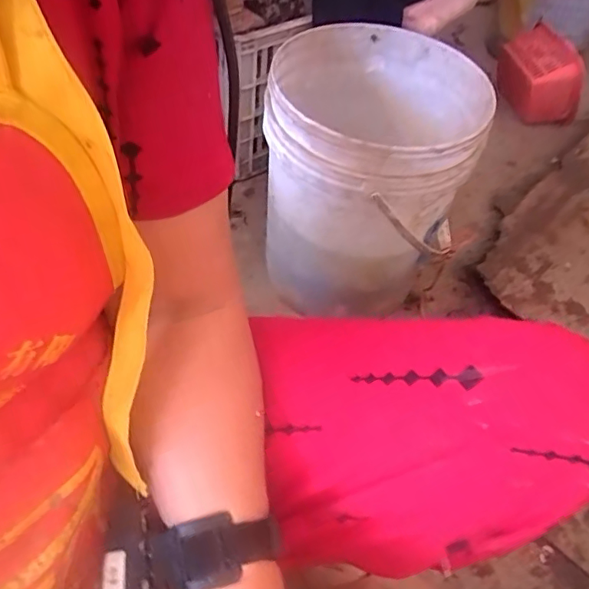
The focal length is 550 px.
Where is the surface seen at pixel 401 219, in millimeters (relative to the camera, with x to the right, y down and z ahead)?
(142, -99, 732)

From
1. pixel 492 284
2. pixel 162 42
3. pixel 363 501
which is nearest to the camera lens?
pixel 162 42

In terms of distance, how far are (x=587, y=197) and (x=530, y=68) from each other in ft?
1.74

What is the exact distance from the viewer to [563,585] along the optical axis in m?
0.70

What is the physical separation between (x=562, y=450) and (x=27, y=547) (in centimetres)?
27.9

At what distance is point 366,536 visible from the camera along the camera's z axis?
33.5 cm

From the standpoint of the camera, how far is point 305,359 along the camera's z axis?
348 millimetres

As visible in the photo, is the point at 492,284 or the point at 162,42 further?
the point at 492,284

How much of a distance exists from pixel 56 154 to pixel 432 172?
561 millimetres

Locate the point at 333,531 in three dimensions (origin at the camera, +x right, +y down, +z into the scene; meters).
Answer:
(0.024, 0.144, 0.336)

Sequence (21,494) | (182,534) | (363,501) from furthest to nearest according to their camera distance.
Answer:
1. (363,501)
2. (182,534)
3. (21,494)

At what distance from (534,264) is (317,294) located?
493mm

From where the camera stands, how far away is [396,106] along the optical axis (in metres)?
0.90

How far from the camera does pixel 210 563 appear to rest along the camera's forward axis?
28.4 cm

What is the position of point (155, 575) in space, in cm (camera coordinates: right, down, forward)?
(-7.5, 15.2, 29.8)

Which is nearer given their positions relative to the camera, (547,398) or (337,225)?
(547,398)

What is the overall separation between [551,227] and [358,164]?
0.69m

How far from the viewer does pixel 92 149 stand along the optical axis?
199mm

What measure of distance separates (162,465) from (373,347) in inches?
5.52

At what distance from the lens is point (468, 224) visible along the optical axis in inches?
47.24

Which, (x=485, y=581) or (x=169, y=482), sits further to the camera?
(x=485, y=581)

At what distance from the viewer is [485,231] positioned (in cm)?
118.3

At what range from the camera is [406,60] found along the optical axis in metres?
0.86
